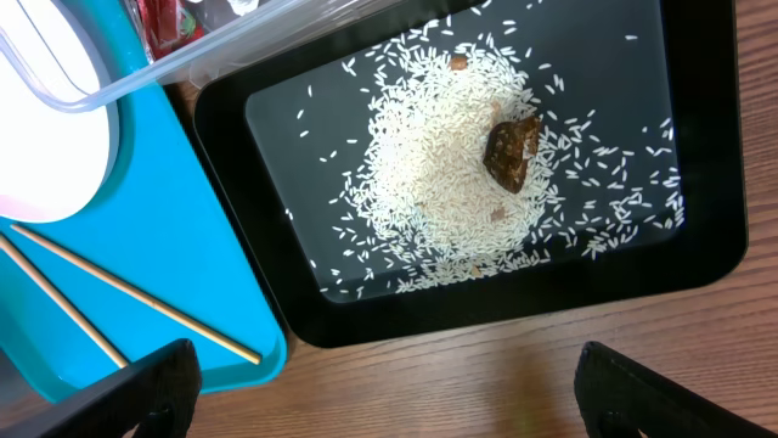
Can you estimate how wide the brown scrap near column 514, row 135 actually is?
2.6 cm

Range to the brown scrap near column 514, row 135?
21.7 cm

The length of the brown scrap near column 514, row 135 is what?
3.6 cm

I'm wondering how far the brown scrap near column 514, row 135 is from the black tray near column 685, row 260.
13.0 cm

